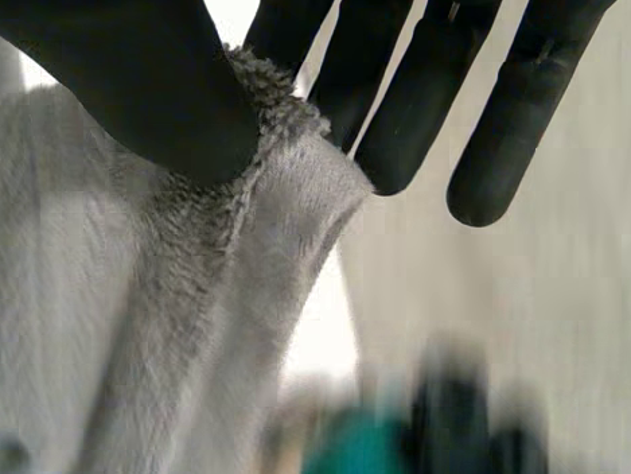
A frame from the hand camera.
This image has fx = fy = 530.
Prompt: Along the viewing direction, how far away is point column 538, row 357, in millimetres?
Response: That's 578 millimetres.

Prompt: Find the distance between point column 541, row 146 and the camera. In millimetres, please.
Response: Roughly 560 millimetres.

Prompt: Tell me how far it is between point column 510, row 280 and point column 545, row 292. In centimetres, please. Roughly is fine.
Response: approx 4 centimetres

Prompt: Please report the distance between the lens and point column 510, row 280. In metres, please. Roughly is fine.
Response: Roughly 0.58 metres from the viewpoint.

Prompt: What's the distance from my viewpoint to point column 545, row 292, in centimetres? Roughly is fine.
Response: It's 57 centimetres away.

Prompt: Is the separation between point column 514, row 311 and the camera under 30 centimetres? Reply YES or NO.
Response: NO

